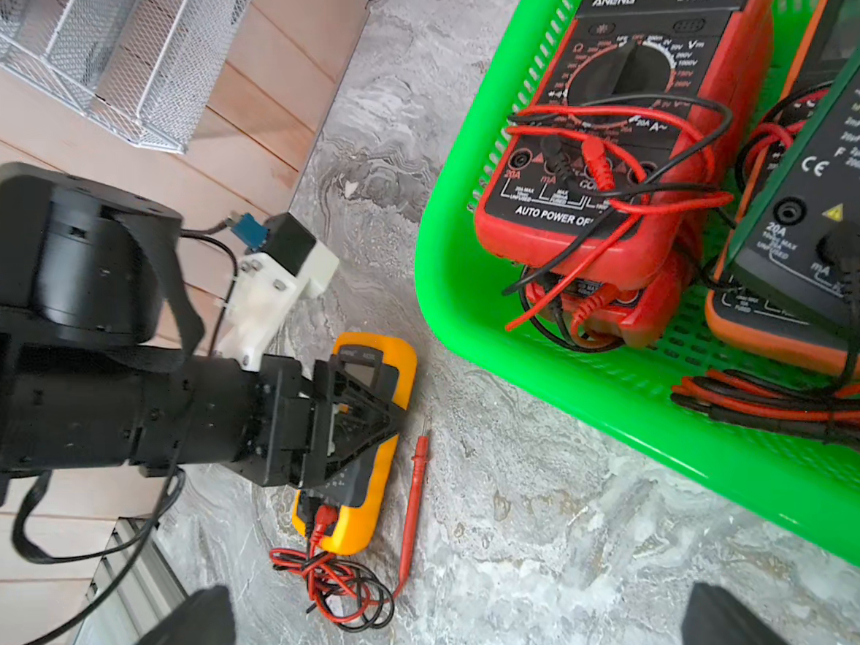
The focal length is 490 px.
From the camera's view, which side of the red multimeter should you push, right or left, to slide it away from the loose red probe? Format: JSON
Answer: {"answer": "left"}
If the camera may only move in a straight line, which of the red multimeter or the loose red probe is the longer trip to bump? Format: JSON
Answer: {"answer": "the loose red probe"}
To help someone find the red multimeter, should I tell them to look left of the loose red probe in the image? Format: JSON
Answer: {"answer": "no"}
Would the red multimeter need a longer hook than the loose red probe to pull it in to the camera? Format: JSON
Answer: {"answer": "no"}
